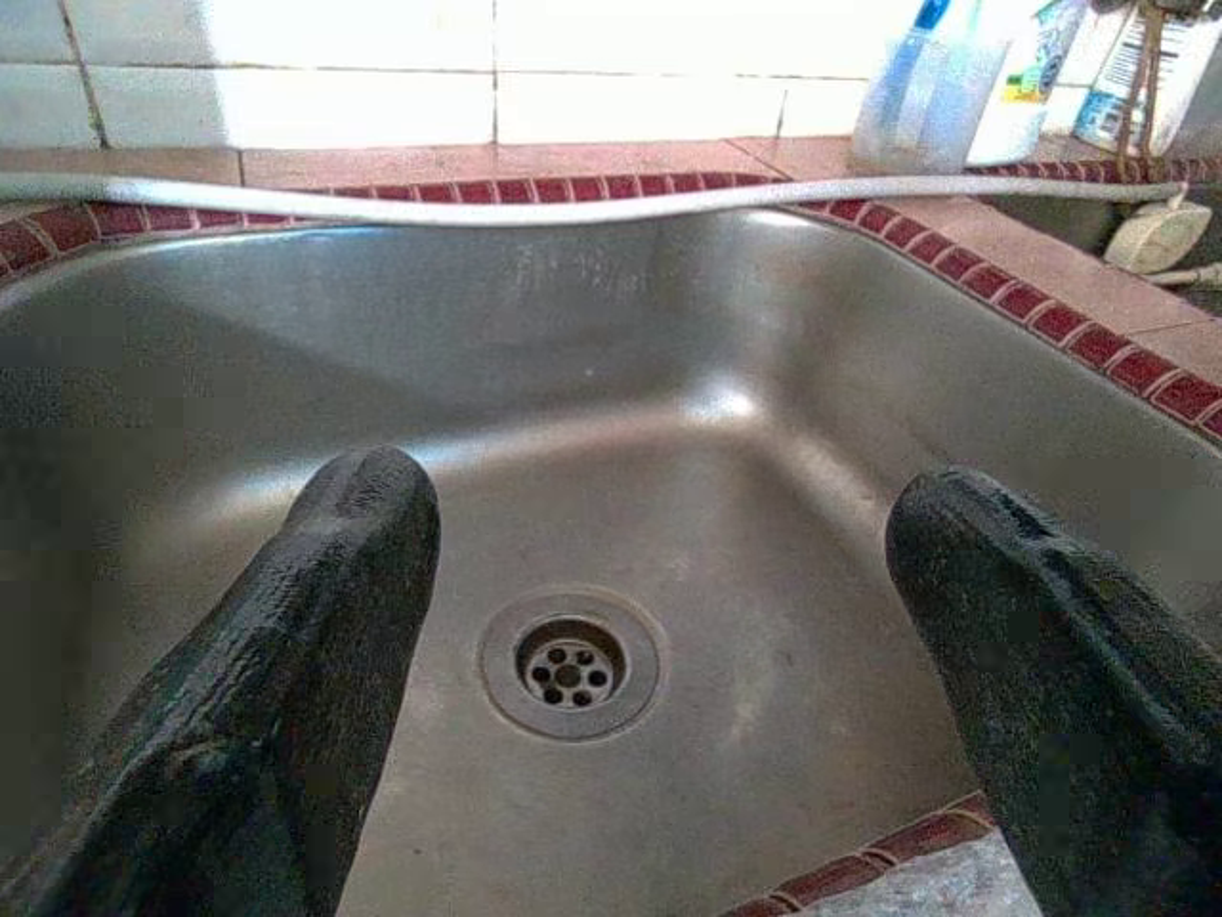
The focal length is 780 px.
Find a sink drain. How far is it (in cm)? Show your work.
Pixel: (569, 654)
Opposite edges: (482, 662), (657, 662)
Size in pixels = 657 - 482 = 175 px
Actual size ≈ 7.8 cm
Depth = focal length * actual size / size in pixels = 780 * 7.8 / 175 = 34.8 cm
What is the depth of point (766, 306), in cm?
42.9
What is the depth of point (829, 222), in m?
0.401
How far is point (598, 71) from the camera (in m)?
0.421
